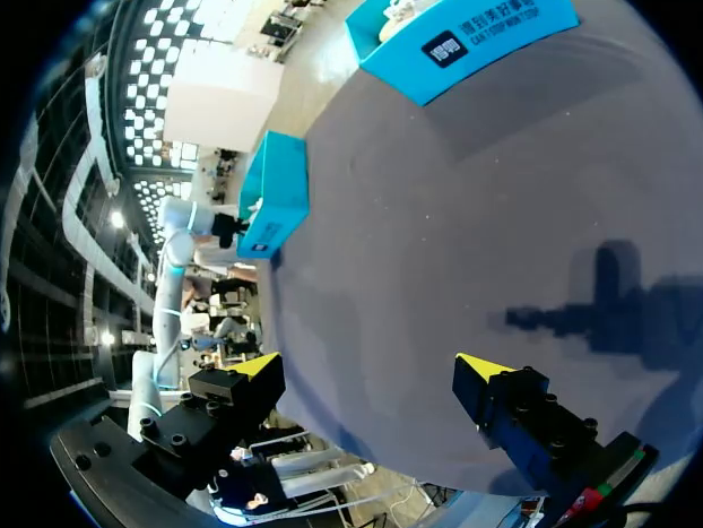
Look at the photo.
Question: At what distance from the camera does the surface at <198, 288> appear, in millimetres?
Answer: 3293 mm

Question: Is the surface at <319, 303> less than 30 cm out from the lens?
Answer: no

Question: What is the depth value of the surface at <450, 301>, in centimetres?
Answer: 29.5 cm

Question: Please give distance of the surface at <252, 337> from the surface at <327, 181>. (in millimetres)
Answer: 3755 mm

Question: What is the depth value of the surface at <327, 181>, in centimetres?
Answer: 57.5 cm

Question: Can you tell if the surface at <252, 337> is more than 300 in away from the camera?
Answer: no

